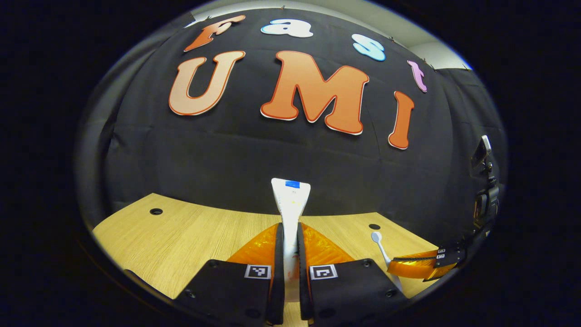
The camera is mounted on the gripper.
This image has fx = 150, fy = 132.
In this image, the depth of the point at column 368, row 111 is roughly 490 millimetres.
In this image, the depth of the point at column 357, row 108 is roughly 482 millimetres.
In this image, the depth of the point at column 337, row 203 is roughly 558 millimetres.
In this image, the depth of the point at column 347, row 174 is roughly 539 millimetres.
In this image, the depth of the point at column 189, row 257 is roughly 211 millimetres.
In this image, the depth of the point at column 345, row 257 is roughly 74 millimetres.
